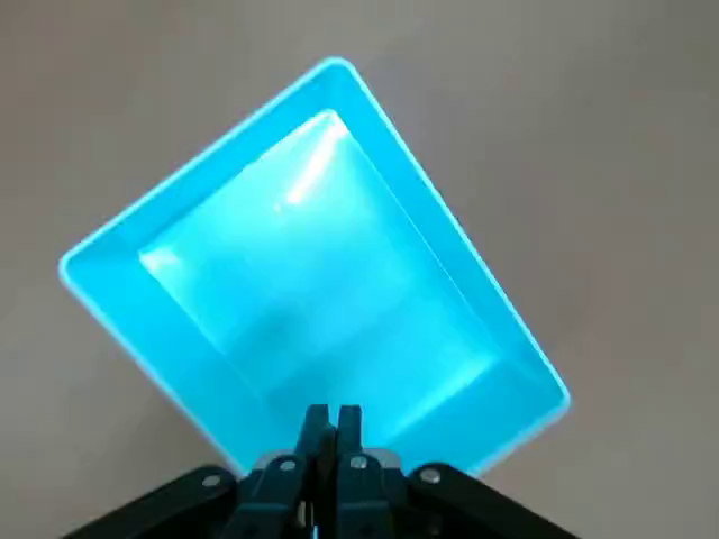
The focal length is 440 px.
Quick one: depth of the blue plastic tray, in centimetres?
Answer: 39.9 centimetres
